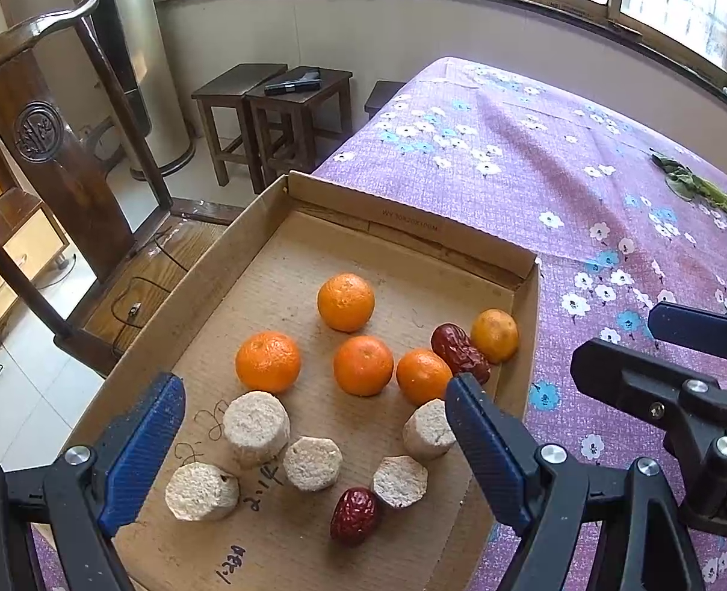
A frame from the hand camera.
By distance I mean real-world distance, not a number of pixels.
Q: I'd like to know the distance between point <330, 85> and point <477, 232>.
A: Approximately 46.8 inches.
Q: Camera distance of point <163, 35>?
A: Approximately 52.5 inches.
Q: In this picture, how far from the camera is point <478, 428>?
A: Approximately 3.6 inches.
Q: How far back from point <477, 232> is point <330, 85> along the optical axis?
A: Approximately 36.7 inches.
